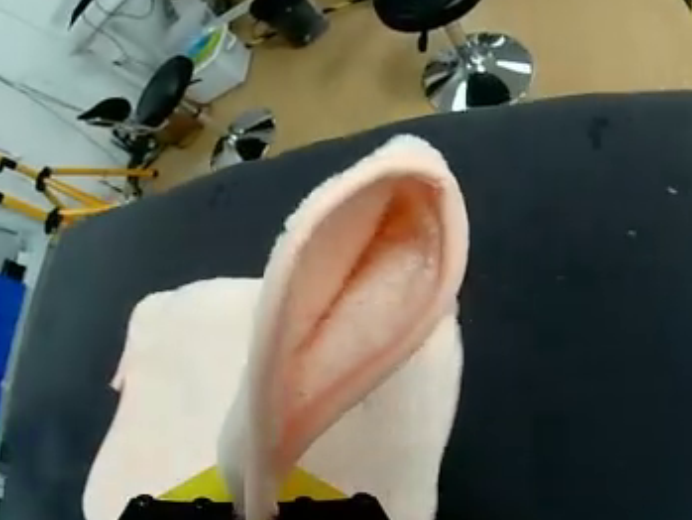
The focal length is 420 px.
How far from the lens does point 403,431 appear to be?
0.169m

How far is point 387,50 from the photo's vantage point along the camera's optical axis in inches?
54.96

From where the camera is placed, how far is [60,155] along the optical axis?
1.819 metres

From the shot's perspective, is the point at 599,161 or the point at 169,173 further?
the point at 169,173

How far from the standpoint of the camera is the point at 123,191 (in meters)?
2.077

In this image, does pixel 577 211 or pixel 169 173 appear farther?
pixel 169 173

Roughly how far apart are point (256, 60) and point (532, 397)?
2.049 m

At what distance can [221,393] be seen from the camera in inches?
9.40

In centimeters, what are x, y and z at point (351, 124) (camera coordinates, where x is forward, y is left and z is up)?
(135.6, -3.3, 45.5)

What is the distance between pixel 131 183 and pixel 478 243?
2.268 meters

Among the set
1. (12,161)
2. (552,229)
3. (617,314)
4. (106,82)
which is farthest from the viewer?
(106,82)

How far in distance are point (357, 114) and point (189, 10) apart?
1.540 metres

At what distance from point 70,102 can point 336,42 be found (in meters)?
1.489

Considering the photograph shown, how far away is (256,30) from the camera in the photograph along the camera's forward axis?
1.974 metres

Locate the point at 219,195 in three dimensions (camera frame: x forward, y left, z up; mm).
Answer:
(339, 105, 56)

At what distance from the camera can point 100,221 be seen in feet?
1.565

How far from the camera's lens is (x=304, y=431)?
0.313ft
